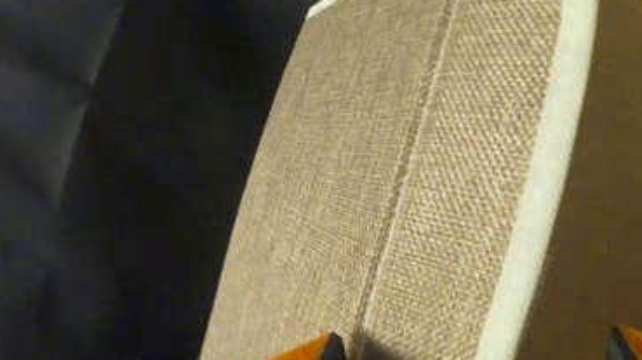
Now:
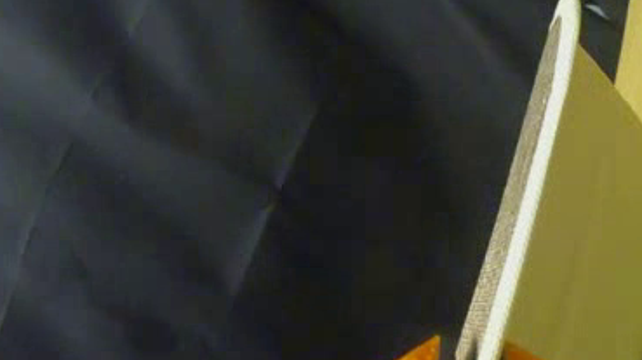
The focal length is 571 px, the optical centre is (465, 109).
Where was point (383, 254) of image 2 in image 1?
[198, 152]
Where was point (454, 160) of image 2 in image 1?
[266, 53]
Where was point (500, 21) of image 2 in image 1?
out of view
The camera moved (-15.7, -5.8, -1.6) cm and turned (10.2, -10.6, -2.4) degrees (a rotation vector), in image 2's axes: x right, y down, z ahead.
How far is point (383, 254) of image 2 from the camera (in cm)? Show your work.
In image 1: (198, 152)
Lens distortion: too large to triangulate
Estimated depth ≈ 100.5 cm
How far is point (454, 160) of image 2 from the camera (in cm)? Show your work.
In image 1: (266, 53)
Lens distortion: too large to triangulate
Estimated depth ≈ 110.7 cm
